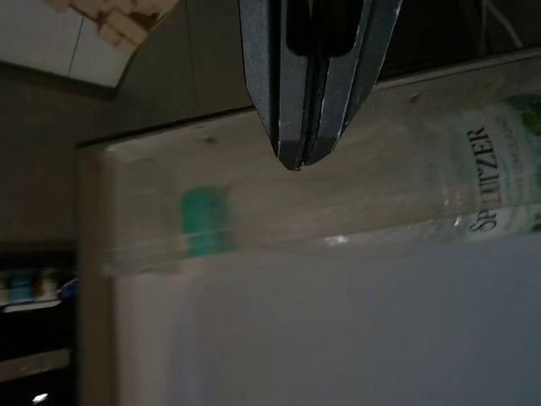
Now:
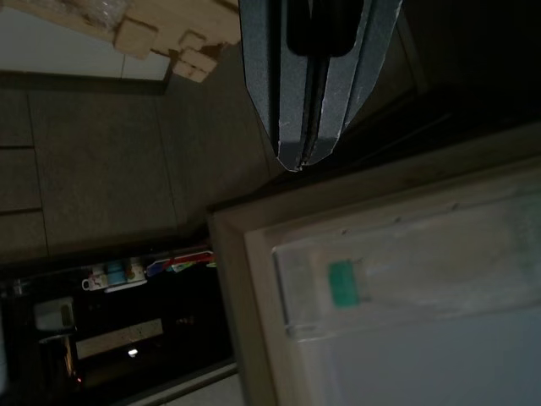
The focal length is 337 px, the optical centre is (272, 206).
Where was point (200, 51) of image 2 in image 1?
[129, 15]
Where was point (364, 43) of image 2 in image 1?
on the gripper
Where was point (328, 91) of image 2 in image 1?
on the gripper
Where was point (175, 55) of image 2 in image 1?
[102, 18]
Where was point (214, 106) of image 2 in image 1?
[158, 110]
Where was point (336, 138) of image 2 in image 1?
on the gripper
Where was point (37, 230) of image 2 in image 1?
out of view
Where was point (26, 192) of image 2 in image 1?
out of view
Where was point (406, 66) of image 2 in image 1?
hidden
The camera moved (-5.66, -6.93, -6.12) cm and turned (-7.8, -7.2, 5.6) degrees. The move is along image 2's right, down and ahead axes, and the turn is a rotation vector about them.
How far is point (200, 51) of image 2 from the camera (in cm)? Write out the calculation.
Match in image 1: (129, 15)
Lens distortion: small
Without the rotation = (129, 15) rotated by (7.8, 7.2, -5.6) degrees = (146, -25)
Parallax in y = -25 - 51 = -76 px
Pixels from centre = -25 - 206 = -231 px
Depth = (focal length * move down - pixels from centre * move ahead) / parallax = (337 * (-6.93) - (-231) * (-6.12)) / (-76) = (-2335.41 - 1413.72) / (-76) = -3749.13 / (-76) = 49.3 cm
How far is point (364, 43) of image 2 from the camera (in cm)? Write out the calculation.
Match in image 1: it moves with the camera, so can't triangulate
Estimated depth ≈ 6.7 cm
